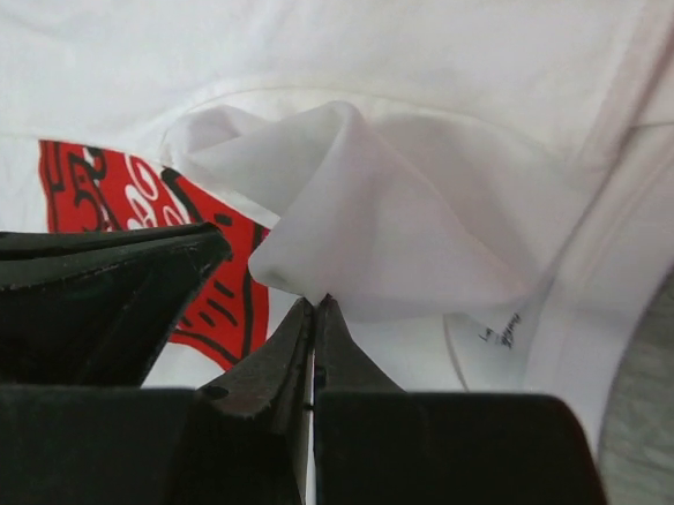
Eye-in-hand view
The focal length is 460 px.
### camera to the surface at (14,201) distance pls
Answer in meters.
0.426 meters

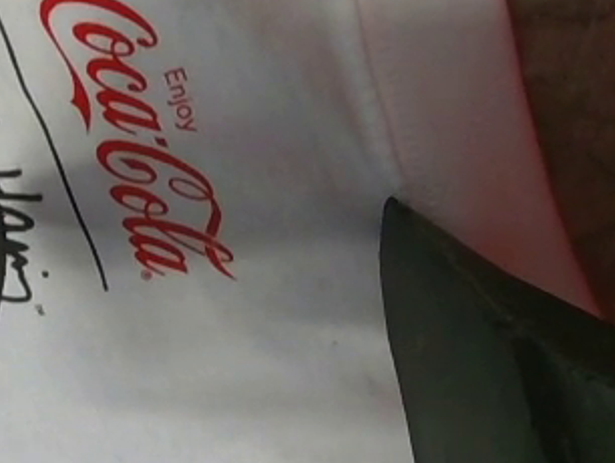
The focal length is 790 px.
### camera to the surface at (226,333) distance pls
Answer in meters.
0.168 meters

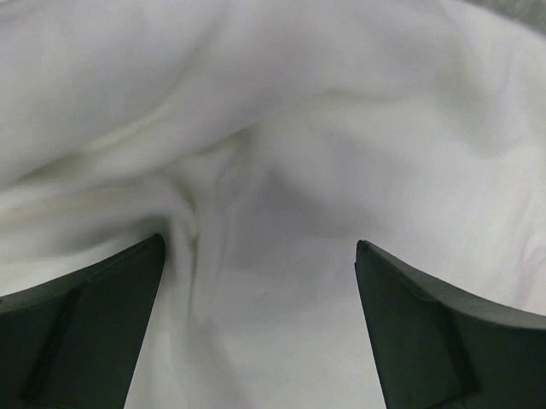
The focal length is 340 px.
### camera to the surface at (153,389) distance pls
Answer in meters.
0.188 meters

